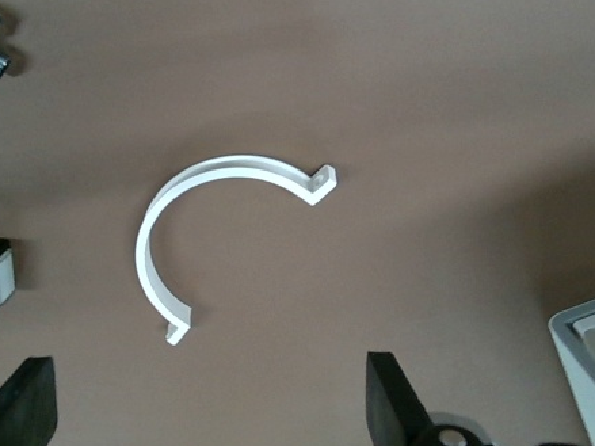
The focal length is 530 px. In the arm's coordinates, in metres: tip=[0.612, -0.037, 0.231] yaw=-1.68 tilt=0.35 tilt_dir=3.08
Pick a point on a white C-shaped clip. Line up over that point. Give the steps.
White C-shaped clip: pixel (256, 167)
Going straight down, the gripper lands at: (225, 113)
Error right in the image ≈ 0.022 m
Error up in the image ≈ -0.041 m
Image right, in the arm's axes = (cos(yaw), sin(yaw)) = (cos(-1.68), sin(-1.68)) = (-0.109, -0.994)
Image up, in the arm's axes = (-sin(yaw), cos(yaw)) = (0.994, -0.109)
Move = error right × image right + error up × image up = 0.022 × (-0.109, -0.994) + (-0.041) × (0.994, -0.109) = (-0.043, -0.017) m
New position = tip + move = (0.612, -0.037) + (-0.043, -0.017) = (0.569, -0.054) m
Distance to move = √((-0.043)² + (-0.017)²) = 0.046 m
Lined up before the move (within 0.02 m)? 0.046 ≥ 0.02, so no
